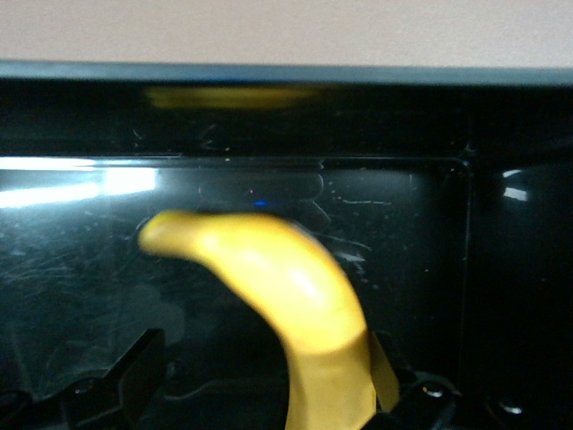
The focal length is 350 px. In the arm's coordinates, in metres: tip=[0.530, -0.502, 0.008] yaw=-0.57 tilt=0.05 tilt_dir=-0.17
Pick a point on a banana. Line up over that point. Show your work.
Banana: at (273, 264)
Where the gripper would land: (268, 339)
Error right in the picture ≈ 0.004 m
Error up in the picture ≈ 0.046 m
Picture right, in the arm's axes = (cos(yaw), sin(yaw)) = (cos(-0.57), sin(-0.57)) = (0.842, -0.540)
Picture up, in the arm's axes = (-sin(yaw), cos(yaw)) = (0.540, 0.842)
Move = error right × picture right + error up × picture up = 0.004 × (0.842, -0.540) + 0.046 × (0.540, 0.842) = (0.028, 0.037) m
Target = tip + move = (0.530, -0.502) + (0.028, 0.037) = (0.558, -0.465) m
Distance to move = √(0.028² + 0.037²) = 0.046 m
Lined up already (within 0.02 m)? 0.046 ≥ 0.02, so no
